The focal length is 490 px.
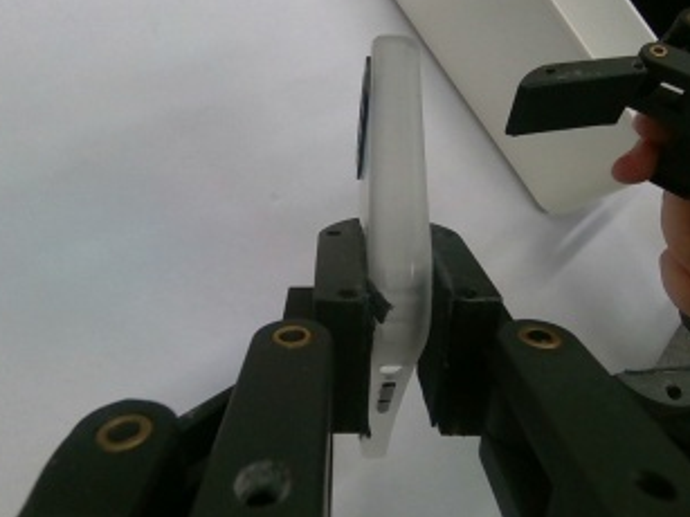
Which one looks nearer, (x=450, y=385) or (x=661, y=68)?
(x=450, y=385)

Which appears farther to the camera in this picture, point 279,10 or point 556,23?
point 279,10

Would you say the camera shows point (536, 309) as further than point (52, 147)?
Yes

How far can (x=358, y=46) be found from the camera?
339 millimetres

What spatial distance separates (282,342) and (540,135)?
1.034ft

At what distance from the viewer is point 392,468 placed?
0.815 ft

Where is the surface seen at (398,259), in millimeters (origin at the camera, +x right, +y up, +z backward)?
(10, 0, -87)

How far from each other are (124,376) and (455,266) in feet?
0.554

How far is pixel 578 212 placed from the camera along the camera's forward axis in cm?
39.4

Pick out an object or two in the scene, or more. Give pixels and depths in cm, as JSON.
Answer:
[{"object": "white sheet", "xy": [82, 156], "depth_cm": 22.7}, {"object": "phone case", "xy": [396, 189], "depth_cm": 9.3}]

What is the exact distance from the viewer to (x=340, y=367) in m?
0.081

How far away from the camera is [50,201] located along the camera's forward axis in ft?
0.702

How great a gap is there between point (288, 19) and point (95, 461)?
32.0 centimetres

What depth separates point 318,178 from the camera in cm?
28.6

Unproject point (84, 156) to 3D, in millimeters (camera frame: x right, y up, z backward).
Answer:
(-124, 48, -228)

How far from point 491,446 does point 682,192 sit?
0.154 meters

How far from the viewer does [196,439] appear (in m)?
0.066

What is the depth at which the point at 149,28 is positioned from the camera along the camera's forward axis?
0.876ft
